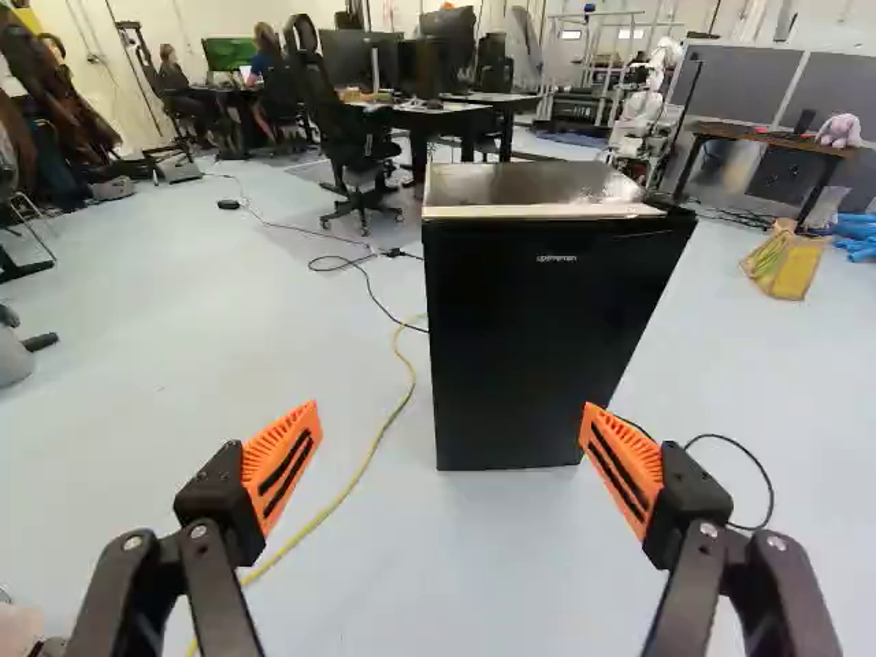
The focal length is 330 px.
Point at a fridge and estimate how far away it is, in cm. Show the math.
Position in the image: (539, 344)
Endpoints: (427, 317), (654, 309)
Span in pixels = sqrt((654 - 427)^2 + (317 - 309)^2) = 227 px
Real span ≈ 44.9 cm
Distance = focal length * real span / span in pixels = 330 * 44.9 / 227 = 65.3 cm
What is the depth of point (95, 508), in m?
0.914
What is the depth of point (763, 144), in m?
2.506
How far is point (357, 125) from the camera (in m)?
1.862
